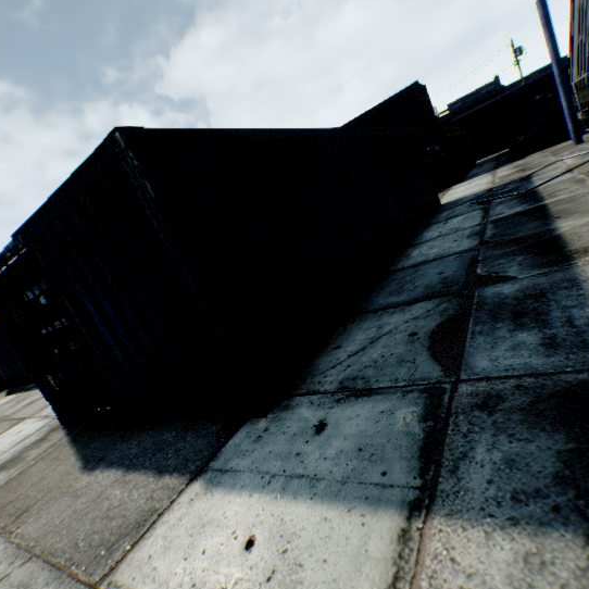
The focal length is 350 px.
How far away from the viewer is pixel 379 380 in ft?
10.7

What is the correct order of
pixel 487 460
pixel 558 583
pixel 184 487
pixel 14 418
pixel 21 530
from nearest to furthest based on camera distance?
1. pixel 558 583
2. pixel 487 460
3. pixel 184 487
4. pixel 21 530
5. pixel 14 418

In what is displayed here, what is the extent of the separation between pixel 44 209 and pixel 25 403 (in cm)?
984

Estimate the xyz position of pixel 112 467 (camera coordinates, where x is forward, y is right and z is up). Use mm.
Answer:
(4030, -2061, -1965)

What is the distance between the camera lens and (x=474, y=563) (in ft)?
4.99

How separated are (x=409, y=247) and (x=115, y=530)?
7.56 meters

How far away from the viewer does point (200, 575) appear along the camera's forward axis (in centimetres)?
211

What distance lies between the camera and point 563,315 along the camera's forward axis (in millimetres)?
2952

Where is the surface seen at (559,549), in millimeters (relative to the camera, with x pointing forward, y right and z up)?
(1430, 1106, -1058)

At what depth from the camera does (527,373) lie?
2487mm

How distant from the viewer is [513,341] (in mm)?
2919

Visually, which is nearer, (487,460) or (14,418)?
(487,460)

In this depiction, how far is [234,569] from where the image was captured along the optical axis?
6.70ft

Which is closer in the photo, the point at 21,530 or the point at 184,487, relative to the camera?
the point at 184,487

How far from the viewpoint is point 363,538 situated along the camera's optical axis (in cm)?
186

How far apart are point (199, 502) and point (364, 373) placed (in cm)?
185

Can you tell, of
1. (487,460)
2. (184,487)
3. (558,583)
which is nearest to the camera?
(558,583)

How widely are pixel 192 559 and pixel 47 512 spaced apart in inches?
97.6

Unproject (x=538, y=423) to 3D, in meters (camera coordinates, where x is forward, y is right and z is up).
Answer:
(2.05, 1.46, -0.76)

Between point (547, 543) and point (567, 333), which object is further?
point (567, 333)

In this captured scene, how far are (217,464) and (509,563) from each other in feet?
7.70

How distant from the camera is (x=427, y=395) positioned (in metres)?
2.76

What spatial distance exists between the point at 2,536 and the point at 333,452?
144 inches
